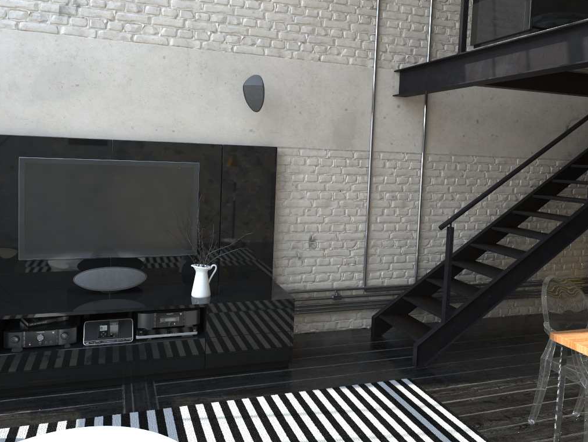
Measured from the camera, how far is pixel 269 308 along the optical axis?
3972mm

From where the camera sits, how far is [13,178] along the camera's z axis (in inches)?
150

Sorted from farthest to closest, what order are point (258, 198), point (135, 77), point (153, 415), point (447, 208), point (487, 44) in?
point (447, 208)
point (258, 198)
point (135, 77)
point (487, 44)
point (153, 415)

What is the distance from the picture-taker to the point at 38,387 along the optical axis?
352 centimetres

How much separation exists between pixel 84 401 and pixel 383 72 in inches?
144

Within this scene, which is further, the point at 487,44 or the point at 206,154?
the point at 206,154

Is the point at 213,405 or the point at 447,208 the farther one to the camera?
the point at 447,208

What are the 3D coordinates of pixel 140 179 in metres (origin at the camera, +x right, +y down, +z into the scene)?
(-1.22, -0.33, 4.04)

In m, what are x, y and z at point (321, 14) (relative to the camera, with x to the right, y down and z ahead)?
(0.25, -1.85, 4.50)

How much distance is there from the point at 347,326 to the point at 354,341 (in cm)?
30

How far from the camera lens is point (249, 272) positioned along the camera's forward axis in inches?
178

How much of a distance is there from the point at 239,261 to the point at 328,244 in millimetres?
886

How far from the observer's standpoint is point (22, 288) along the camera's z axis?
155 inches

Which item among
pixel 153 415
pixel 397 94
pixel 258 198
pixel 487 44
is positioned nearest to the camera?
pixel 153 415

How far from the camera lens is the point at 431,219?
5.18m

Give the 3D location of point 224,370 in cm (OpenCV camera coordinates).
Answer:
(-53, 112, 394)

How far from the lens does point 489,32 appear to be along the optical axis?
12.2 ft

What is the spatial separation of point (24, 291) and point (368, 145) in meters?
3.15

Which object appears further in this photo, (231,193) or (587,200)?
(587,200)

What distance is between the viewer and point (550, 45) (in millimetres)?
3165

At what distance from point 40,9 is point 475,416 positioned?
4241 mm

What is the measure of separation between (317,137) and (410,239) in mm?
1418

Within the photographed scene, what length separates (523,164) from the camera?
14.2 feet
